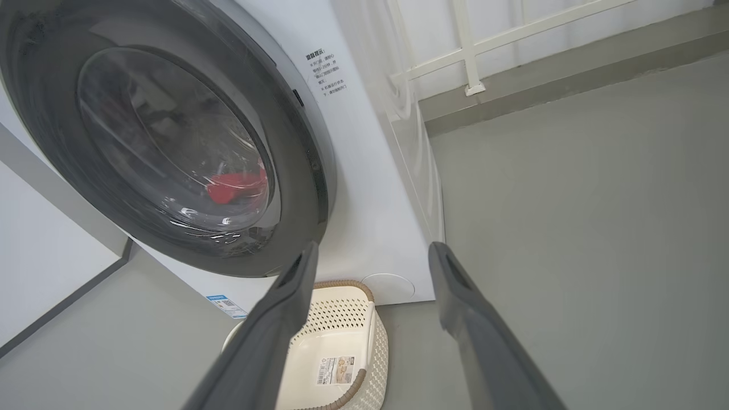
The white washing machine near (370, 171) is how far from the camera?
Depth: 38.5 cm.
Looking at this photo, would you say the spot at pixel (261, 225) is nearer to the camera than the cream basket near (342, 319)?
Yes.
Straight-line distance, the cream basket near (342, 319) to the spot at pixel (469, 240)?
35.1 cm
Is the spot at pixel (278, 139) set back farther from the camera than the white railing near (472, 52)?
No.
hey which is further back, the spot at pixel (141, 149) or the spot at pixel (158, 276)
The more distant is the spot at pixel (158, 276).
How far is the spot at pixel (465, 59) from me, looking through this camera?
About 101.8 cm from the camera.
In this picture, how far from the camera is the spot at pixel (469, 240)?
It's about 67.1 cm away.
